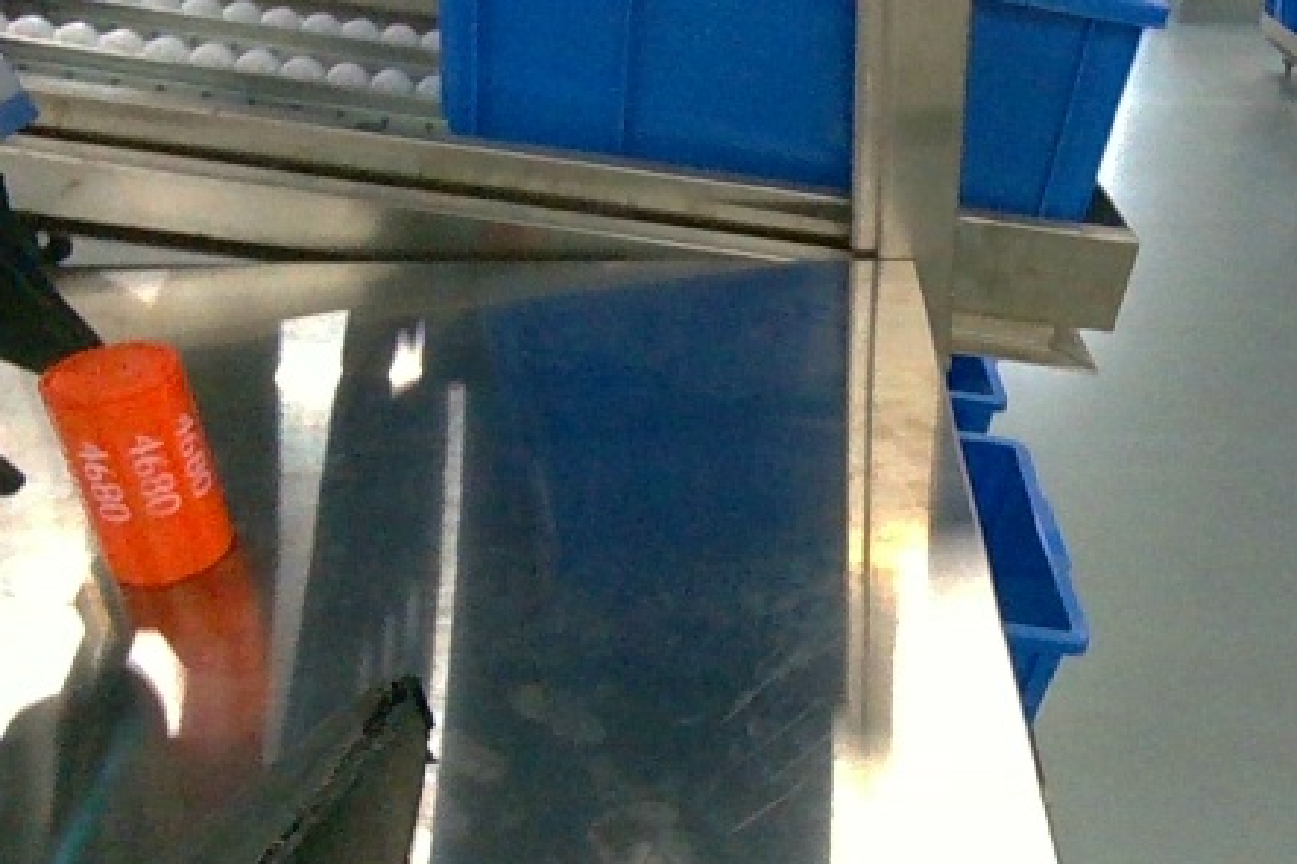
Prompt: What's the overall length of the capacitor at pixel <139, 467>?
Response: 9.2cm

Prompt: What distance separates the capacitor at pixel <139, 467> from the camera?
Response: 42.0cm

